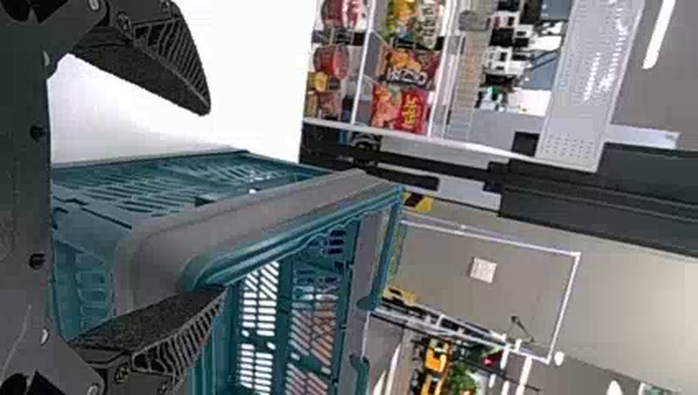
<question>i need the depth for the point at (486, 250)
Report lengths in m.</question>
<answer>2.103 m</answer>
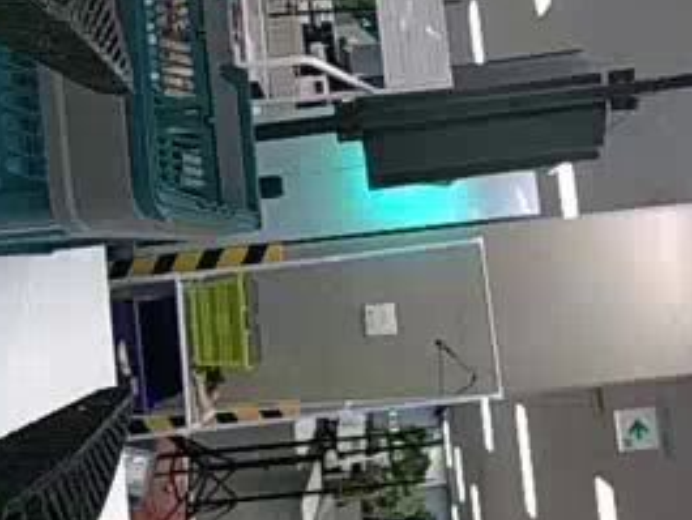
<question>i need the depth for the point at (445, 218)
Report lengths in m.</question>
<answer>2.410 m</answer>
